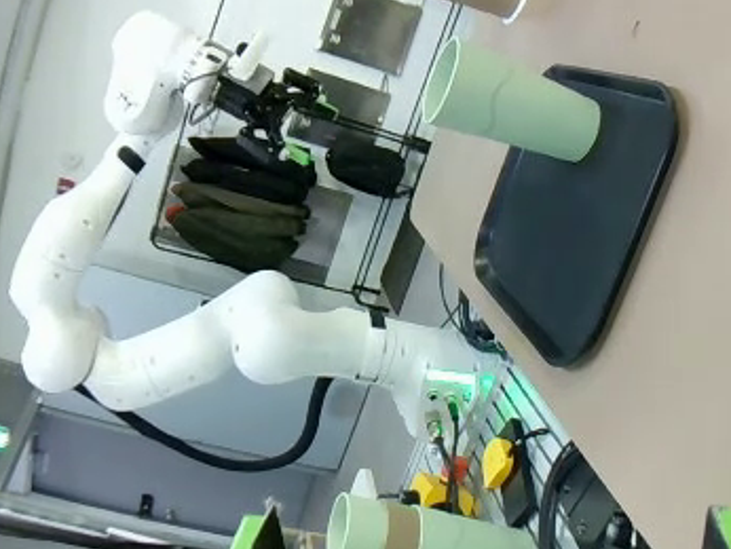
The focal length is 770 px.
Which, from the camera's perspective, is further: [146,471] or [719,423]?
[146,471]

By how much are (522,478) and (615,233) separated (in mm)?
446

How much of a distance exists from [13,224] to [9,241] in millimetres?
116

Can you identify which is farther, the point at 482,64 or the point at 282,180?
the point at 282,180

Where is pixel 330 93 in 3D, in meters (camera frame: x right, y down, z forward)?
(-0.224, -1.081, 4.509)

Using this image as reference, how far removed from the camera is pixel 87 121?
435.0cm

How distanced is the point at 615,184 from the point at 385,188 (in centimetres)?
387.7

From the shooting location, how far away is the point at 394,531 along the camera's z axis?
0.84 meters

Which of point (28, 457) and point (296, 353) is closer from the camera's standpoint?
point (296, 353)

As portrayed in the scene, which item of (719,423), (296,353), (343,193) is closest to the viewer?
(719,423)

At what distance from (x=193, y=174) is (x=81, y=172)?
78.9cm

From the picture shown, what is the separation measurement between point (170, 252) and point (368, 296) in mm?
1266

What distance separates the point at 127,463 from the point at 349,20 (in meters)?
3.20

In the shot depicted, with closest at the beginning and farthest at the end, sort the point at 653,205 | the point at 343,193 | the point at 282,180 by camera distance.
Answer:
the point at 653,205, the point at 282,180, the point at 343,193

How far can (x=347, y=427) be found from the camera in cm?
479.6

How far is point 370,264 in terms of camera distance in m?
4.88

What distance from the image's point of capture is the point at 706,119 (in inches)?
21.32

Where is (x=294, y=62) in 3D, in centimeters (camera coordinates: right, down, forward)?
(-43.9, -125.6, 442.0)

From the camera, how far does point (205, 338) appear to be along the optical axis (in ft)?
3.67

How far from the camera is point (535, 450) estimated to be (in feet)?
3.17

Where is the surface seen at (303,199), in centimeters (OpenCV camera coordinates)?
(-36.8, -43.7, 444.4)

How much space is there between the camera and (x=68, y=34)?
4180 mm

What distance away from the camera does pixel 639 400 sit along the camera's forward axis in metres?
0.54
